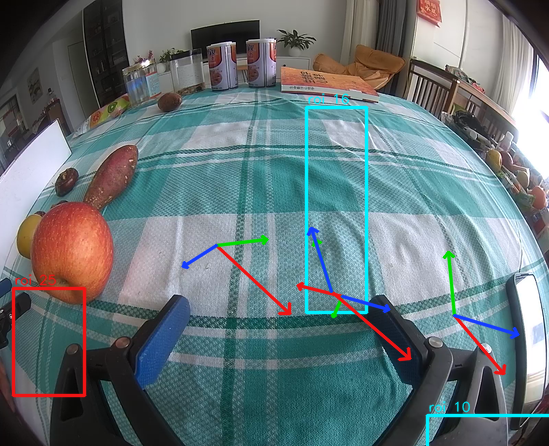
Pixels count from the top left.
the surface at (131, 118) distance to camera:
32.9 centimetres
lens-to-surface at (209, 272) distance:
12.1 centimetres
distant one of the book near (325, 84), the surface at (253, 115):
the book near (325, 84)
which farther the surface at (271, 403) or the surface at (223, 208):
the surface at (223, 208)
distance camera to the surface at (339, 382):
8.3 centimetres
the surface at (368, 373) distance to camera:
8.4 centimetres
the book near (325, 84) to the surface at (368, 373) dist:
44.9 centimetres
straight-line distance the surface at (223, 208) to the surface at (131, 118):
40.9 centimetres
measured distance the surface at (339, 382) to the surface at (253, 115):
31.0 centimetres
